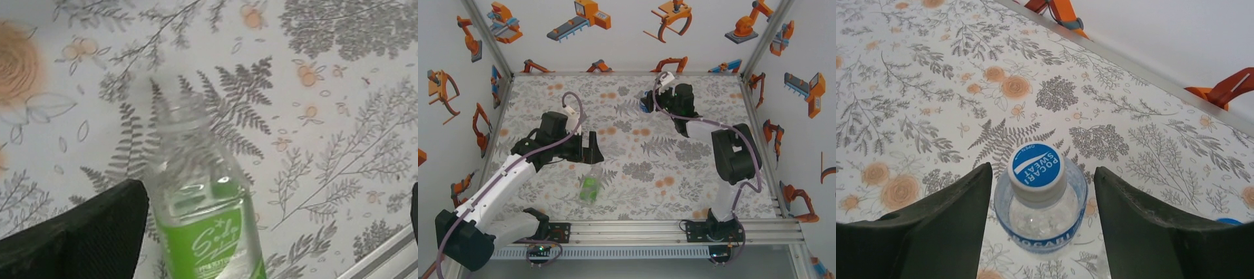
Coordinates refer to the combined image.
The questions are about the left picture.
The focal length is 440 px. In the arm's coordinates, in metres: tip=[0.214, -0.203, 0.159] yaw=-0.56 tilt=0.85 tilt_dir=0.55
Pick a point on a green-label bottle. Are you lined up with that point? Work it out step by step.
Green-label bottle: at (205, 251)
Spot straight below the gripper: (175, 136)
Offset right in the picture ≈ 0.002 m
Offset up in the picture ≈ -0.058 m
Picture right, in the arm's axes = (cos(yaw), sin(yaw)) = (cos(-0.56), sin(-0.56)) = (0.847, -0.531)
Picture up, in the arm's axes = (-sin(yaw), cos(yaw)) = (0.531, 0.847)
Move = offset right × picture right + offset up × picture up = 0.002 × (0.847, -0.531) + (-0.058) × (0.531, 0.847) = (-0.029, -0.050) m
New position = tip + move = (0.214, -0.203) + (-0.029, -0.050) = (0.185, -0.253) m
Length of the move = √((-0.029)² + (-0.050)²) = 0.058 m
Lined up (within 0.02 m)? 0.058 ≥ 0.02, so no
